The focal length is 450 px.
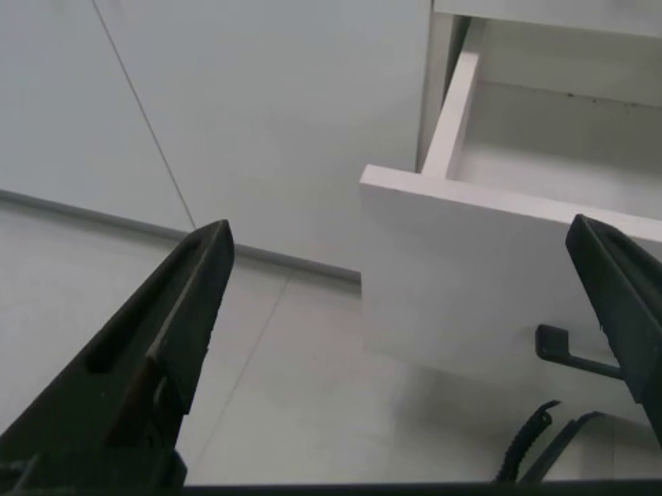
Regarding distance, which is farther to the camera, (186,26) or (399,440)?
(399,440)

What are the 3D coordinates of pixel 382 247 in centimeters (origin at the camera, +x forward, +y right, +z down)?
(30.3, 3.5, -0.1)

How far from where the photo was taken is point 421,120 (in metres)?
0.508

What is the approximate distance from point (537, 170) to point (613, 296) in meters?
0.467

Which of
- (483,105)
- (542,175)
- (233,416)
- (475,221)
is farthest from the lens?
(233,416)

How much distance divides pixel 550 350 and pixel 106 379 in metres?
0.294

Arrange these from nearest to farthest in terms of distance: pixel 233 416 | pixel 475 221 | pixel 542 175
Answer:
1. pixel 475 221
2. pixel 542 175
3. pixel 233 416

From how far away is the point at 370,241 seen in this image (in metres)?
0.302

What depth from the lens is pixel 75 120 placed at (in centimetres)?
70.1

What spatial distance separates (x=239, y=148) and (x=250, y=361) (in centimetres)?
37.0

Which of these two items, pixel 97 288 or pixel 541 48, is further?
pixel 97 288

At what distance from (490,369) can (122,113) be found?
591 mm

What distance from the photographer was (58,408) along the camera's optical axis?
0.073m

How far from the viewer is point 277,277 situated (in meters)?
0.895

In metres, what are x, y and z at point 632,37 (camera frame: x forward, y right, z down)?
(0.534, 0.378, -0.265)

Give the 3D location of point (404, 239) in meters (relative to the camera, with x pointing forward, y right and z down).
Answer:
(0.291, 0.048, -0.006)

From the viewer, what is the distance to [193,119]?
61.8 cm

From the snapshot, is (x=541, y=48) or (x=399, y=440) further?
(x=399, y=440)

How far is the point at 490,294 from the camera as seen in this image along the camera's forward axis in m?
0.301

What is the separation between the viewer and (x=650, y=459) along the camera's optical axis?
635mm

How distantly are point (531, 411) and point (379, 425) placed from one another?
0.804 ft

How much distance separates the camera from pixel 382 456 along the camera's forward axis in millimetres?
675

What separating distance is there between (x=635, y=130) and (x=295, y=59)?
44.3 cm
